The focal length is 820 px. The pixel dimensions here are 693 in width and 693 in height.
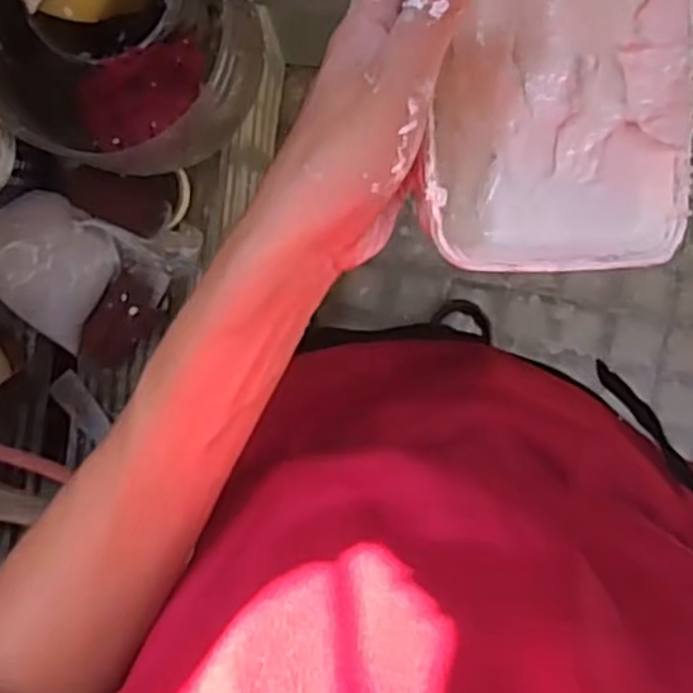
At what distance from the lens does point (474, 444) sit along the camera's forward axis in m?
0.417

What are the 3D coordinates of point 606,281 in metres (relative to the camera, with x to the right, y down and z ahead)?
(0.463, -0.118, 1.450)

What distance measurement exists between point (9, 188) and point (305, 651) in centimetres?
66.8

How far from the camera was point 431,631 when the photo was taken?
305mm

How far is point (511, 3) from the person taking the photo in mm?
333

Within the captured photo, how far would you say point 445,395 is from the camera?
452mm

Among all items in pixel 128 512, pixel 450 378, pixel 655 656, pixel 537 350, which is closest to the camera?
pixel 655 656

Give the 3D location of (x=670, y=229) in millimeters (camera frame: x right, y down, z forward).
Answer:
(135, -49, 337)

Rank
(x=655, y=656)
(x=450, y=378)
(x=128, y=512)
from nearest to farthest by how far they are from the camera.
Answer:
(x=655, y=656)
(x=128, y=512)
(x=450, y=378)

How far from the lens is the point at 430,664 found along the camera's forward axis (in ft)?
0.938

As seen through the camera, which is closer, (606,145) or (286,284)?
(286,284)

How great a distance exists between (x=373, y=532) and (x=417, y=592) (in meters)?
0.047

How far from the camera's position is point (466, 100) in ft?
1.092

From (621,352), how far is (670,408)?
132mm

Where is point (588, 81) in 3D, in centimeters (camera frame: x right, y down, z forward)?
(10.4, -11.4, 34.0)

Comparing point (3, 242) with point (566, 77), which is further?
point (3, 242)

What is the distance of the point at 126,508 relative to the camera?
327 millimetres

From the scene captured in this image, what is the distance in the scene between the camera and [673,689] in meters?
0.282

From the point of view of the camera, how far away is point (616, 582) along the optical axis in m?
0.340

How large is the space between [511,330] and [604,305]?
0.584ft

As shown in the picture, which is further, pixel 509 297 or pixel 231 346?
pixel 509 297

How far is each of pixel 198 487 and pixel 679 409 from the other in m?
1.316

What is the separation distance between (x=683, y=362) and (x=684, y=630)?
1237 millimetres
